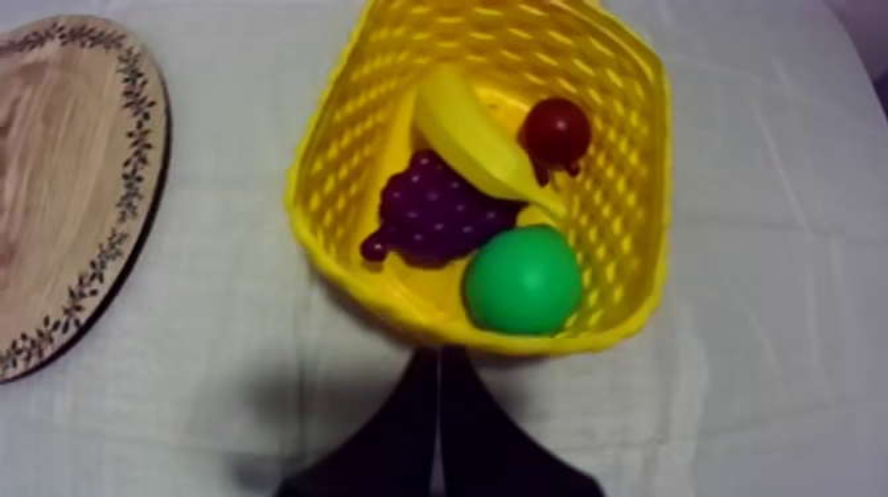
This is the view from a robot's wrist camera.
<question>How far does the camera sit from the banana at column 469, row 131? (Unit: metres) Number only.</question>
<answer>0.262</answer>
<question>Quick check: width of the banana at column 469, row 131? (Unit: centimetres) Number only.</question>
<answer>3.3</answer>
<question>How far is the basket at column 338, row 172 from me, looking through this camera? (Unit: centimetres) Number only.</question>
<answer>26.0</answer>
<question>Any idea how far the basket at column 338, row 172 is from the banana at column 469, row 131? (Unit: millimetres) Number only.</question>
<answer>71</answer>
